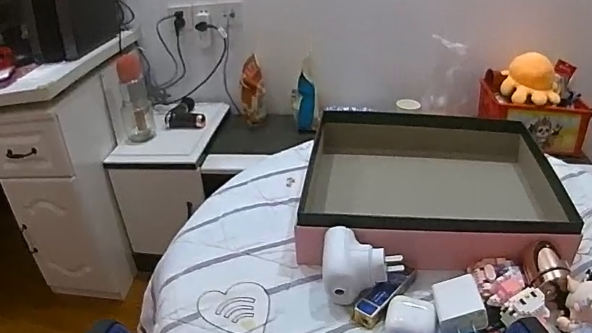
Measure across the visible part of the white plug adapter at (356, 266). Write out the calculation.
Physical span ~ 5.7 cm
Endpoints: (337, 303), (368, 244)
Apparent span = sqrt((368 - 337)**2 + (303 - 244)**2) = 67 px
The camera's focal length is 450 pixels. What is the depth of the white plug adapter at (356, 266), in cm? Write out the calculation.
Depth = focal length * physical span / apparent span = 450 * 5.7 / 67 = 38.3 cm
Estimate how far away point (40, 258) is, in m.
1.245
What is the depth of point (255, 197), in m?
0.526
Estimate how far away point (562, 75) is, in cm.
127.4
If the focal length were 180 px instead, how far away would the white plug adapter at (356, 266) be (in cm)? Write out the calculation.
Depth = focal length * physical span / apparent span = 180 * 5.7 / 67 = 15.3 cm
